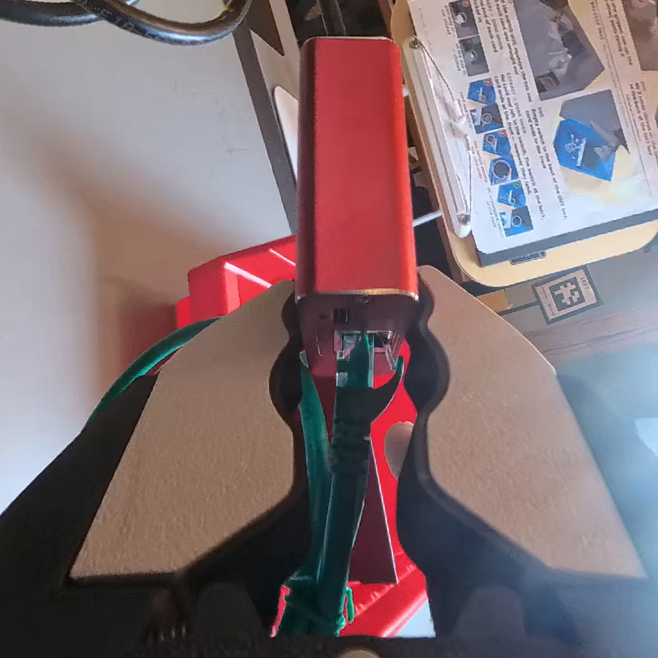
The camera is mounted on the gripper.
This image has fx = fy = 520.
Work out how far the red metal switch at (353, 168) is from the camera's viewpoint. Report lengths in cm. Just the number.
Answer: 10.5
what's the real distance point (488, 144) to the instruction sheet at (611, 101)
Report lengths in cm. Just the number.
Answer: 14.6
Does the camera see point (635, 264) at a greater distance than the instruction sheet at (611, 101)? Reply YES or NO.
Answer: YES
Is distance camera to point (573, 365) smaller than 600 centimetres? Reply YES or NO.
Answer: YES
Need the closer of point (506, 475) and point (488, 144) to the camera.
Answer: point (506, 475)
